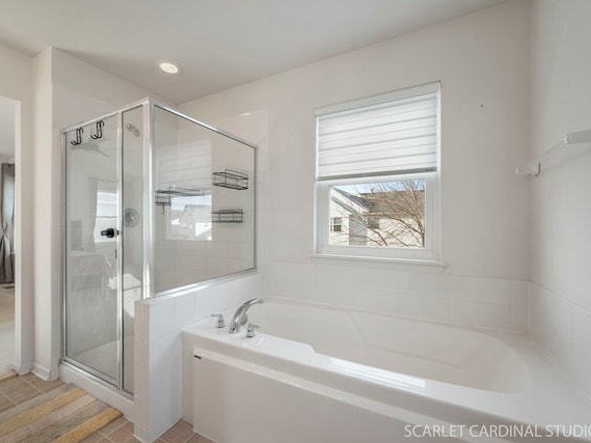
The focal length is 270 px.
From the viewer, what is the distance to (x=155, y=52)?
2.06 meters

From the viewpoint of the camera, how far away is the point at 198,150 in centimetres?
228

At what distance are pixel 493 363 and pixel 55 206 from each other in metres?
3.05

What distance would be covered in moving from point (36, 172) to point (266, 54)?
2.01 metres

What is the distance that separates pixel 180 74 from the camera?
7.76 ft

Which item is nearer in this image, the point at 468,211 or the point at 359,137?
the point at 468,211

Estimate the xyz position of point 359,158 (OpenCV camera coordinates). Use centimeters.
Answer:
(49, -49, 212)

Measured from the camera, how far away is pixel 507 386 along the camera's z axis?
4.40 ft

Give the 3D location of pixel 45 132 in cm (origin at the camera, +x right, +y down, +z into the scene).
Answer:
(-188, -67, 195)

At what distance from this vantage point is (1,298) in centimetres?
385

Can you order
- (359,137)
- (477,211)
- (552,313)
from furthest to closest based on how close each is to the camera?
1. (359,137)
2. (477,211)
3. (552,313)

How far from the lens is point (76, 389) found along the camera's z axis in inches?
70.3

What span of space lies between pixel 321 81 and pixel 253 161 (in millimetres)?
883

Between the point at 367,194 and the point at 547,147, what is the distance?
1.04 meters

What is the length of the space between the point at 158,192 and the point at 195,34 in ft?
3.83

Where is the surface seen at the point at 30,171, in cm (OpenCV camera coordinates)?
(-205, -39, 201)

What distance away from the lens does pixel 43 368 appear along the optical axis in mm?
1946

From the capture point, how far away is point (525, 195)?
5.37ft

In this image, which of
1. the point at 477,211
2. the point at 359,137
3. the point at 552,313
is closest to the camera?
the point at 552,313

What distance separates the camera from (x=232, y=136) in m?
2.31

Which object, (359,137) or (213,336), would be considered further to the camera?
(359,137)

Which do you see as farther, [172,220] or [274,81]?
[274,81]

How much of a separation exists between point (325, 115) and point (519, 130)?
1.26 metres
